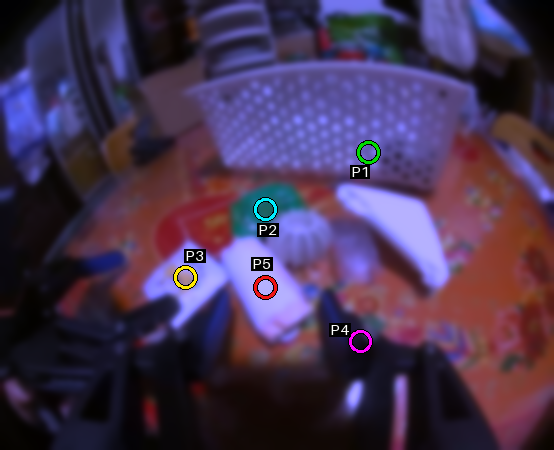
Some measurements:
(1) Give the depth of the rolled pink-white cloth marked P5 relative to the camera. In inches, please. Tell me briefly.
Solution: 4.6 inches, roughly.
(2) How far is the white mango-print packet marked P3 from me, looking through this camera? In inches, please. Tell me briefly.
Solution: It's about 6.0 inches away.
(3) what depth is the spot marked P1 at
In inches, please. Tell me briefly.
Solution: It's 6.7 inches away.
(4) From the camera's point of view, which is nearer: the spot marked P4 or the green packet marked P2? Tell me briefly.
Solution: The spot marked P4 is in front.
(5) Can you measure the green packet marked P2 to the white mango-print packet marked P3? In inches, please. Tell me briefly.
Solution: Around 3.5 inches, point to point.
